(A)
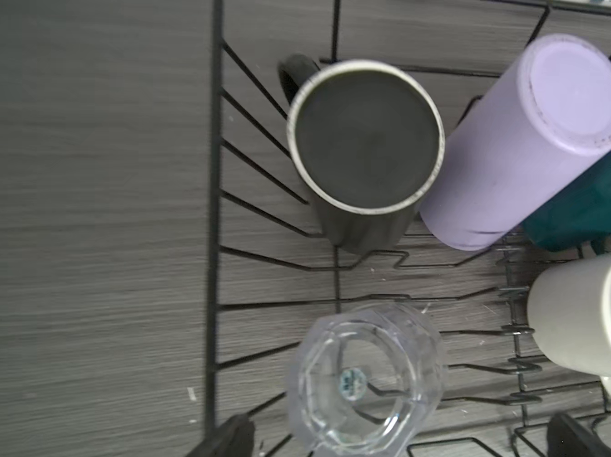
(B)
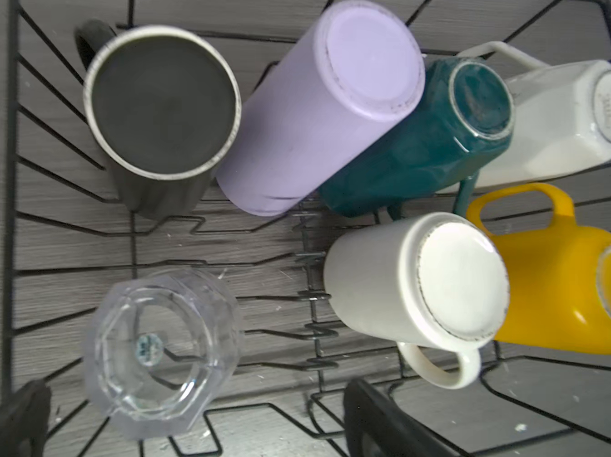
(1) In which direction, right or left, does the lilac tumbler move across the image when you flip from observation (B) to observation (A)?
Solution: right
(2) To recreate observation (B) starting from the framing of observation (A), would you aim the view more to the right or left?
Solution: right
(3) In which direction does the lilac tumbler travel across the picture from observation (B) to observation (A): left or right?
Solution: right
